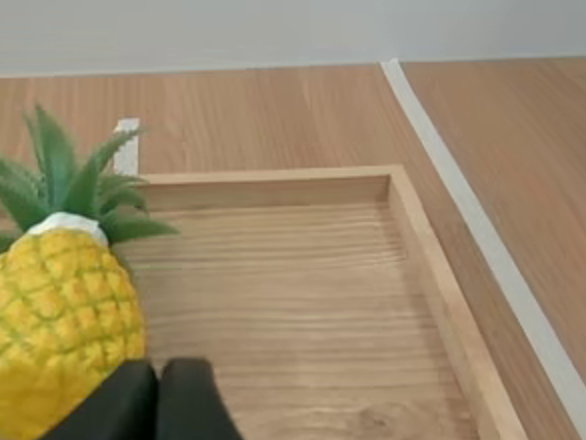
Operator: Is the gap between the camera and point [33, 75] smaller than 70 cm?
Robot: Yep.
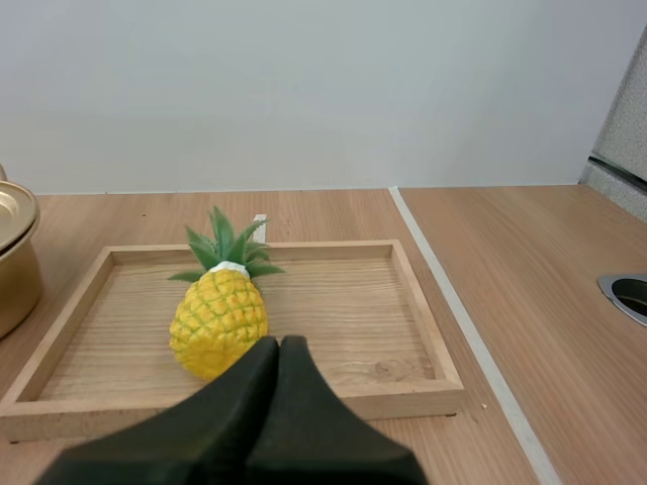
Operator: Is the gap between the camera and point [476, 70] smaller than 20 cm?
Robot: Nope.
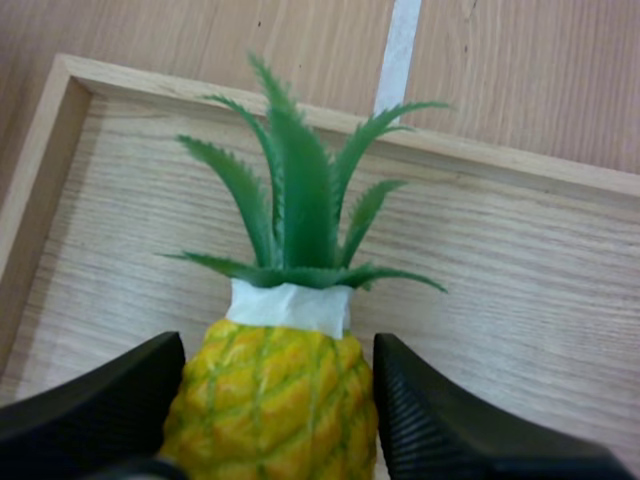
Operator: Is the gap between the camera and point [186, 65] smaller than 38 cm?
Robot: Yep.
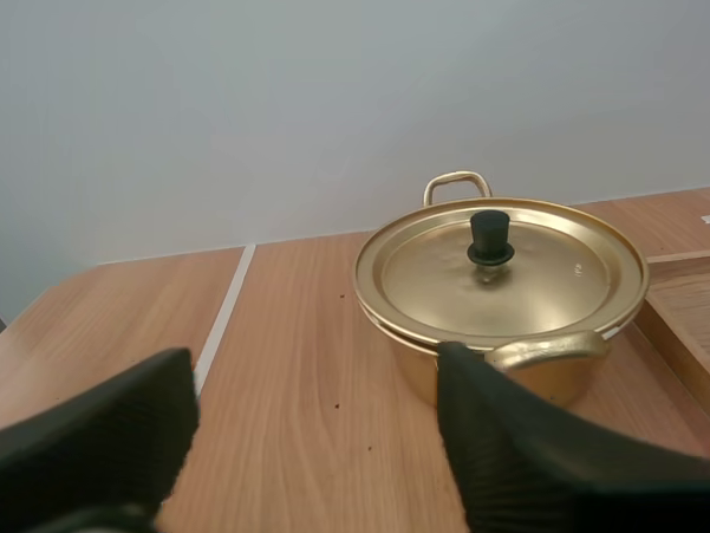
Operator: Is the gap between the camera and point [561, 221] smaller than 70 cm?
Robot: Yep.
